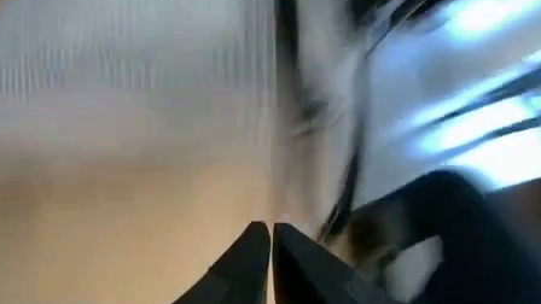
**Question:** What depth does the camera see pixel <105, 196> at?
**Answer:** 26.2 cm.

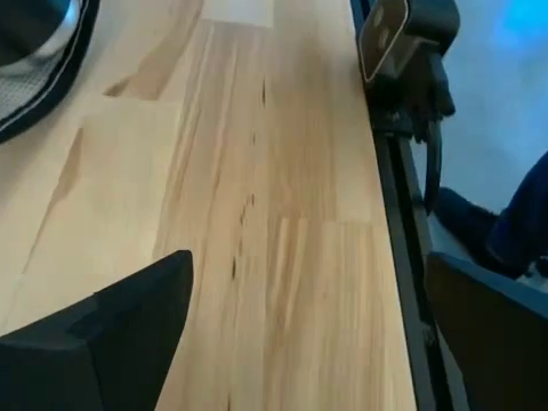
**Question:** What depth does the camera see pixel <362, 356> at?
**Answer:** 13.1 cm.

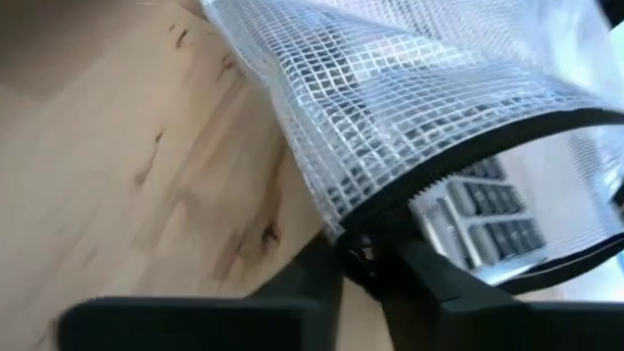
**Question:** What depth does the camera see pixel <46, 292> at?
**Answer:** 7.9 cm.

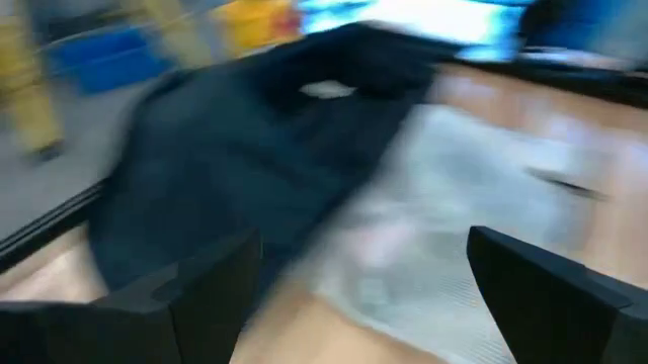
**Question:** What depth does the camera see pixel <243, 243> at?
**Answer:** 9.3 cm.

